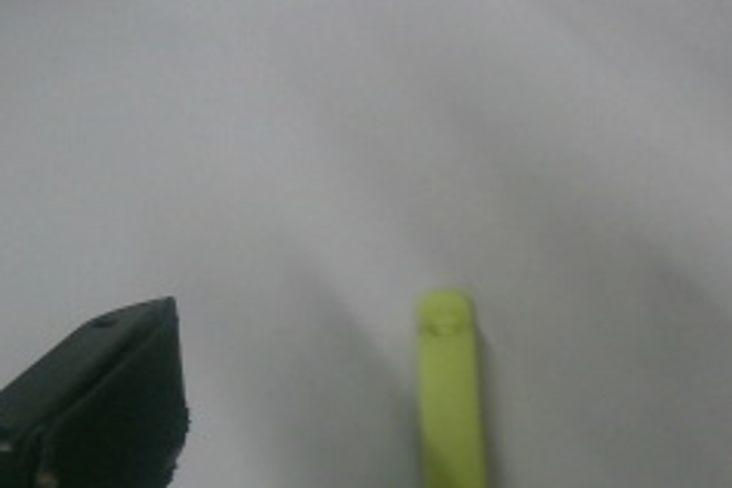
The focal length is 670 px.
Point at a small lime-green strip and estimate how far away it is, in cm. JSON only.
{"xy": [452, 440], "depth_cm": 14.8}
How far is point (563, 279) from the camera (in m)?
0.166
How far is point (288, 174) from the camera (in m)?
0.180
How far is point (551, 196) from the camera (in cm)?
17.2
